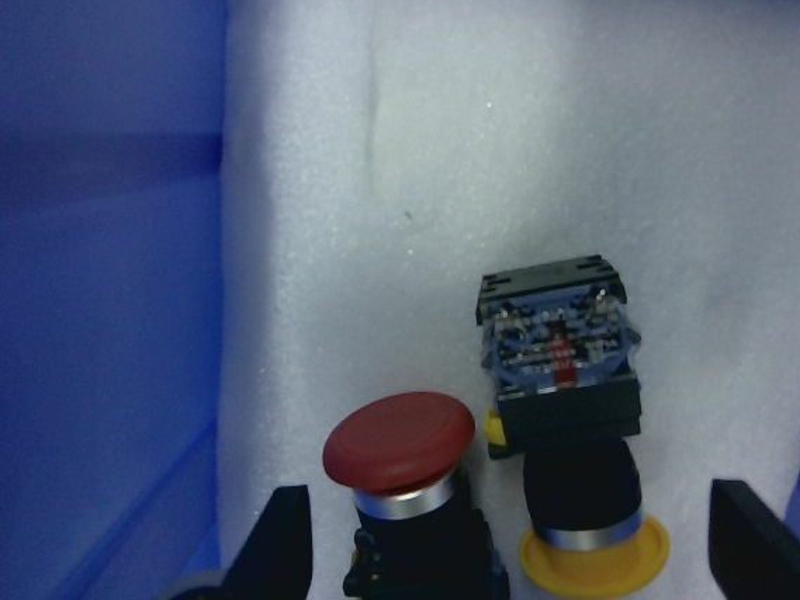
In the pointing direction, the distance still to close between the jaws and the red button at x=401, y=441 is two centimetres.
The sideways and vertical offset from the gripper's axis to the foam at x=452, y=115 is one centimetre left and ten centimetres up.
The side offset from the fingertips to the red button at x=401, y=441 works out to three centimetres left.
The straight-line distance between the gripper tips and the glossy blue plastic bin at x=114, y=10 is fourteen centimetres.
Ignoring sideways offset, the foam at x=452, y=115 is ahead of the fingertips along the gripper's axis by four centimetres.
